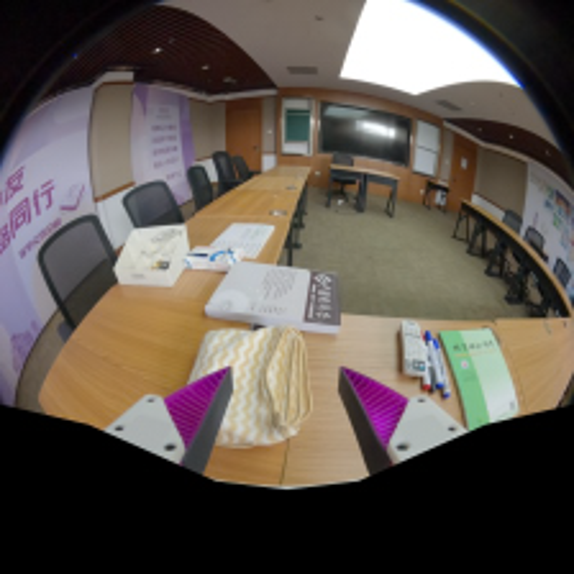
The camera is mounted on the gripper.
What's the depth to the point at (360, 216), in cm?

347.2 centimetres

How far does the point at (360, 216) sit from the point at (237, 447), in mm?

3736 millimetres

